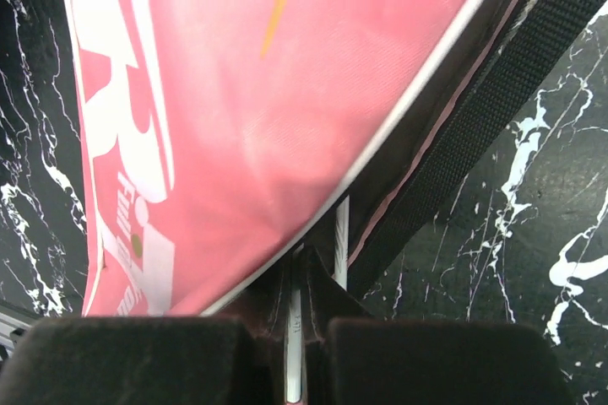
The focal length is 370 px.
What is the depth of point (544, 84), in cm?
14.3
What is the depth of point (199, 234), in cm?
12.2
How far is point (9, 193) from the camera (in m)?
0.327
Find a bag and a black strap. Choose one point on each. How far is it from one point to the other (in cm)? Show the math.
Bag: at (274, 110), depth ≈ 9.5 cm
Black strap: at (515, 71), depth ≈ 14.3 cm
Gap across the image ≈ 9.6 cm
Depth gap = 14.3 - 9.5 = 4.8 cm
Straight-line distance = √(gap across the image² + depth gap²) = √(9.6² + 4.8²) = 10.7 cm
